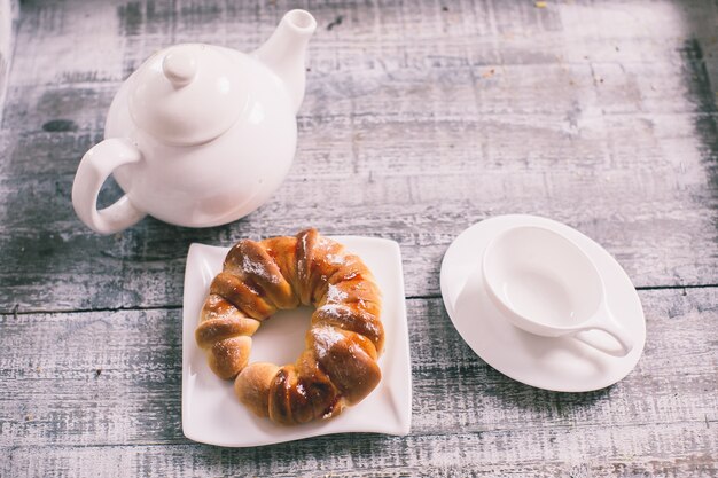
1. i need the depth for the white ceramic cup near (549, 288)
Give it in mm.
860 millimetres.
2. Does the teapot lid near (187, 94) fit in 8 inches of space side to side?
Yes.
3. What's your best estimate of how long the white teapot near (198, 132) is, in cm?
21.5 centimetres.
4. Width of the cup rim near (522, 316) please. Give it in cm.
9.1 centimetres.
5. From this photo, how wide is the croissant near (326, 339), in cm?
13.9 centimetres.
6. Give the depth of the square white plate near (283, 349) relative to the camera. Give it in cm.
83.6 centimetres.
